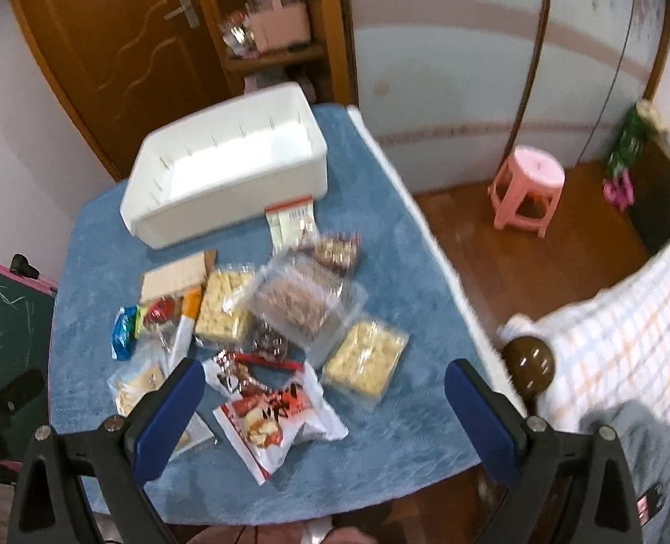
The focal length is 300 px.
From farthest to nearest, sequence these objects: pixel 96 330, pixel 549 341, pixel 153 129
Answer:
pixel 153 129 → pixel 549 341 → pixel 96 330

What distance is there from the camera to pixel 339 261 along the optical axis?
339 mm

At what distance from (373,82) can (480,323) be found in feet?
2.964

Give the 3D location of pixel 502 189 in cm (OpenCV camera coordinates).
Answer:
(78.6, -38.5, 118.5)

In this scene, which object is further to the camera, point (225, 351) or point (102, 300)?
point (102, 300)

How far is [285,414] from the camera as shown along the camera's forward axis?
240 mm

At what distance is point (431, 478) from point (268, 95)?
0.622 meters

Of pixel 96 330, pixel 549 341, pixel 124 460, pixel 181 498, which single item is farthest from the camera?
pixel 549 341

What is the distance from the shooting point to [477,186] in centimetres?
129.2

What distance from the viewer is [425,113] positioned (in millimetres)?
900

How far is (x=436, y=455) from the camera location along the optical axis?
0.247 m

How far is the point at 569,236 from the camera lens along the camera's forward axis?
1.120 metres

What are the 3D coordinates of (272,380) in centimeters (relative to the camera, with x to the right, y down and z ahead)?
(-6.8, 11.9, 30.2)

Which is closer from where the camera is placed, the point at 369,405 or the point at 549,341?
the point at 369,405

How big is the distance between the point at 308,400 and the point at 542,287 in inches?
46.64

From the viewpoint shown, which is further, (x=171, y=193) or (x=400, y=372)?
(x=171, y=193)

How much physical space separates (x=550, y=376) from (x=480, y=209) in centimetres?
103.3

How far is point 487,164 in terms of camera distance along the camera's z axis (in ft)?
3.912

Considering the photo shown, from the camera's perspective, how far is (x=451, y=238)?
116.8cm

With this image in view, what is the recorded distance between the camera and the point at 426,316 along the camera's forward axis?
323mm

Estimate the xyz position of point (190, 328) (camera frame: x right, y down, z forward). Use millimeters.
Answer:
(-170, 66, 312)

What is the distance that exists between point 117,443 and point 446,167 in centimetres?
133.4

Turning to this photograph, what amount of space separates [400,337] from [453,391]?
188 mm
